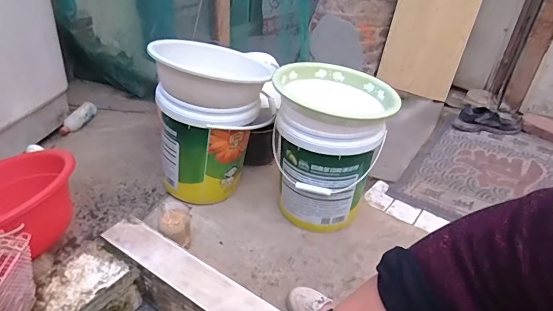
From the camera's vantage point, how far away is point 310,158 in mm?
1076

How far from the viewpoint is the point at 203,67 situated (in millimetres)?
1066

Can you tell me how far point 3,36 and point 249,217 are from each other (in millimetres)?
954

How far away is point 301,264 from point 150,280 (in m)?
0.423

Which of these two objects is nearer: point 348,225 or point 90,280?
point 90,280

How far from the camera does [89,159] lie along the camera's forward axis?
1.428 m

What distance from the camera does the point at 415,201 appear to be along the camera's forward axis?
4.576 ft

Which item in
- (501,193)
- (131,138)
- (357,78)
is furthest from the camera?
(131,138)

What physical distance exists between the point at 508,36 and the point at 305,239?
1.493 meters

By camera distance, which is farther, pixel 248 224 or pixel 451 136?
pixel 451 136

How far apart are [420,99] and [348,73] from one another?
102.2 cm

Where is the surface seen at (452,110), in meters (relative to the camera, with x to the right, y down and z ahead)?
(0.895, -0.226, 1.973)

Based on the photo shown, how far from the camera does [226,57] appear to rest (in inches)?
47.55

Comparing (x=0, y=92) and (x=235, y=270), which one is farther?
(x=0, y=92)

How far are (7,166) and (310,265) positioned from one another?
91.6 centimetres

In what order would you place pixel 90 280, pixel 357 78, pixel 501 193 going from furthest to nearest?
1. pixel 501 193
2. pixel 357 78
3. pixel 90 280

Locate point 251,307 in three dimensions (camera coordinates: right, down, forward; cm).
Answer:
(-5.3, 32.2, 82.4)

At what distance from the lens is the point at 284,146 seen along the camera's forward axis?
114.3 cm

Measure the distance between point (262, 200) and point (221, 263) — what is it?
308 mm

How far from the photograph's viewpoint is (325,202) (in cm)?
115.3

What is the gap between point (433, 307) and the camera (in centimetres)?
27.6

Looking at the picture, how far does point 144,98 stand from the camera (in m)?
1.858

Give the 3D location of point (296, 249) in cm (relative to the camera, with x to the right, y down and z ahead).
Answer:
(6.1, 28.0, 116.4)
